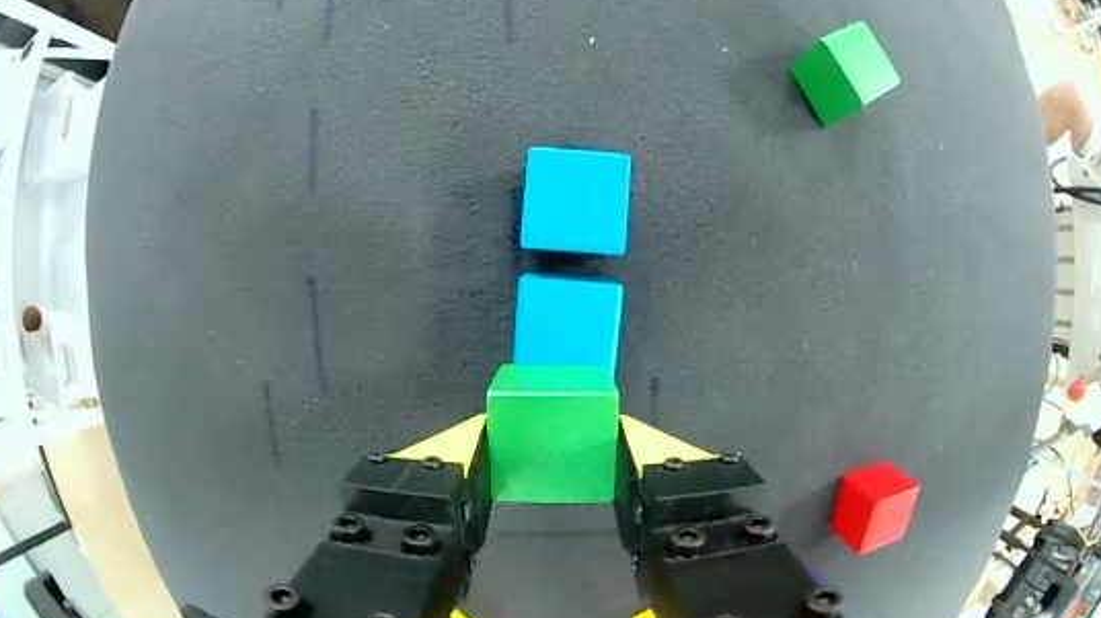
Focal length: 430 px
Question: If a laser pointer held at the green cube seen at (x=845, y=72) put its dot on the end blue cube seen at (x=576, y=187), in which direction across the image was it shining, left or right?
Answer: left

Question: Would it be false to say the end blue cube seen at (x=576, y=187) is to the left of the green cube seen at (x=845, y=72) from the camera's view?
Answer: no

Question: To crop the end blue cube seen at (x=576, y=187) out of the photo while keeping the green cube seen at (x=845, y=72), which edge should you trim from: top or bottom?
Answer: bottom

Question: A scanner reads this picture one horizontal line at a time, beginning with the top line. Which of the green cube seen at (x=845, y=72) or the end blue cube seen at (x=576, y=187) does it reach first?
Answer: the green cube

